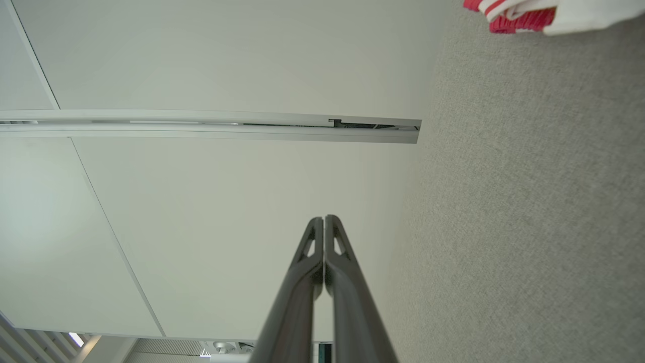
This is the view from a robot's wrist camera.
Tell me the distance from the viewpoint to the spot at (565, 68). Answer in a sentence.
From where the picture was taken, the spot at (565, 68) is about 0.133 m away.

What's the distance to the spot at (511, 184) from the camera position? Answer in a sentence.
The camera sees the spot at (511, 184) at a depth of 0.170 m.

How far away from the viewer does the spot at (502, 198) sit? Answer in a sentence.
The camera's distance to the spot at (502, 198) comes out to 0.178 m.

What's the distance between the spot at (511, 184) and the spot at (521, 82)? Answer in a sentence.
The actual distance between the spot at (511, 184) and the spot at (521, 82) is close to 0.070 m.

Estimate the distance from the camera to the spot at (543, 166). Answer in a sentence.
The range from the camera to the spot at (543, 166) is 0.146 m.

